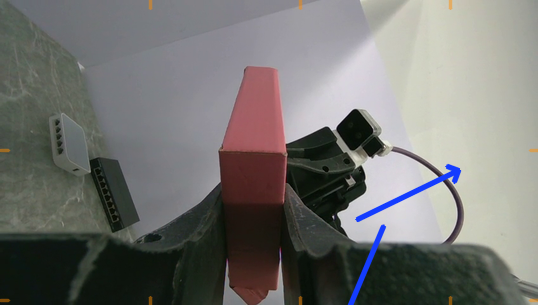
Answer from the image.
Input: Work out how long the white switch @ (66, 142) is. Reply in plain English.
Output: Measured along its longest side, the white switch @ (66, 142) is about 0.114 m.
